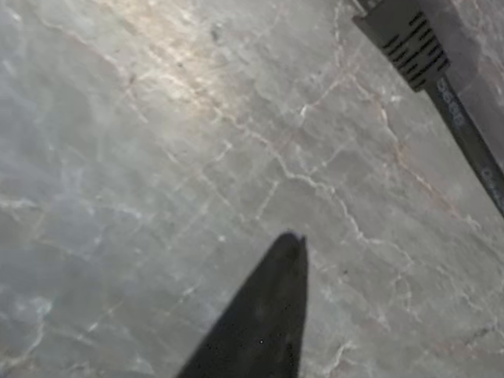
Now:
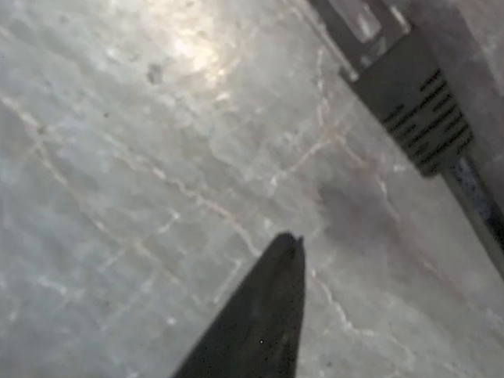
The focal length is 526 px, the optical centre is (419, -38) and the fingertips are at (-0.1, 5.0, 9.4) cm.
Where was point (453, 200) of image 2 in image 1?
[437, 118]
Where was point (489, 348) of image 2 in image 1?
[470, 251]
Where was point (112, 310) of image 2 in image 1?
[175, 231]
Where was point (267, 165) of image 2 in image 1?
[298, 100]
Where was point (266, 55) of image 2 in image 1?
[298, 13]
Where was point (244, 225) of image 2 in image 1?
[280, 151]
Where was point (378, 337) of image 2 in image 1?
[383, 245]
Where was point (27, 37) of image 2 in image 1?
[127, 7]
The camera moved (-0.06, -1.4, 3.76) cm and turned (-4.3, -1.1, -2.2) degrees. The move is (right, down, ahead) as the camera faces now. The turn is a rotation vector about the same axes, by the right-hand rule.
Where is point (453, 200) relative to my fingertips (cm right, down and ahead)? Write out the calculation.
Match in image 1: (437, 118)
Lens distortion: small
With the camera's turn undone = (437, 118) rotated by (4.3, 1.1, 2.2) degrees = (442, 77)
Shift in y = 77 − 200 = -123 px
Pixels from centre = 77 − (-38) = 115 px
Depth = (focal length × move down − pixels from centre × move ahead) / shift = (526 × (-1.4) − 115 × 3.76) / (-123) = (-736.4 − 432.4) / (-123) = -1168.8 / (-123) = 9.5 cm
Right of the camera ≈ 0.6 cm
Down from the camera ≈ 4.0 cm
Offset = (right, down, depth) − fingertips = (0.6, 4.0, 9.5) − (-0.1, 5.0, 9.4) = (0.7, -1.0, 0.1) cm
Is that point where the fingertips would close? maybe
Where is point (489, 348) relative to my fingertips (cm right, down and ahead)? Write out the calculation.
Match in image 1: (470, 251)
Lens distortion: small
With the camera's turn undone = (470, 251) rotated by (4.3, 1.1, 2.2) degrees = (468, 204)
Shift in y = 204 − 348 = -144 px
Pixels from centre = 204 − (-38) = 242 px
Depth = (focal length × move down − pixels from centre × move ahead) / shift = (526 × (-1.4) − 242 × 3.76) / (-144) = (-736.4 − 909.92) / (-144) = -1646.32 / (-144) = 11.4 cm
Right of the camera ≈ 1.5 cm
Down from the camera ≈ 7.8 cm
Offset = (right, down, depth) − fingertips = (1.5, 7.8, 11.4) − (-0.1, 5.0, 9.4) = (1.6, 2.8, 2.0) cm
Is that point where the fingertips would close? no
